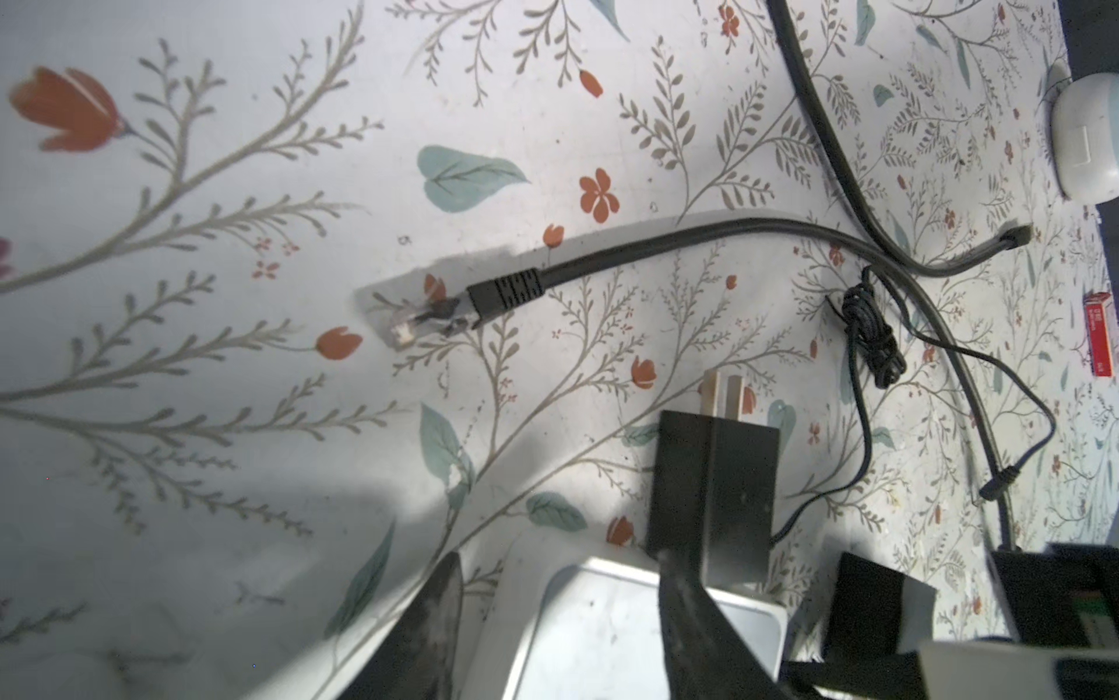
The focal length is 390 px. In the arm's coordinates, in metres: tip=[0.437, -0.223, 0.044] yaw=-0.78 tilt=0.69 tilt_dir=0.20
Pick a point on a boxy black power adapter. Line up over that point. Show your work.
Boxy black power adapter: pixel (717, 455)
Spot straight below the gripper: (550, 572)
Gap right in the image ≈ 0.058 m
Gap up in the image ≈ 0.022 m
Image right, in the arm's axes = (cos(yaw), sin(yaw)) = (cos(-0.78), sin(-0.78)) = (0.711, -0.703)
Image up, in the arm's axes = (-sin(yaw), cos(yaw)) = (0.703, 0.711)
Move = gap right · image right + gap up · image up = 0.058 · (0.711, -0.703) + 0.022 · (0.703, 0.711) = (0.057, -0.025) m
New position = tip + move = (0.437, -0.223) + (0.057, -0.025) = (0.494, -0.248) m
Distance to move = √(0.057² + (-0.025)²) = 0.062 m
Lined up already (within 0.02 m)? 0.062 ≥ 0.02, so no
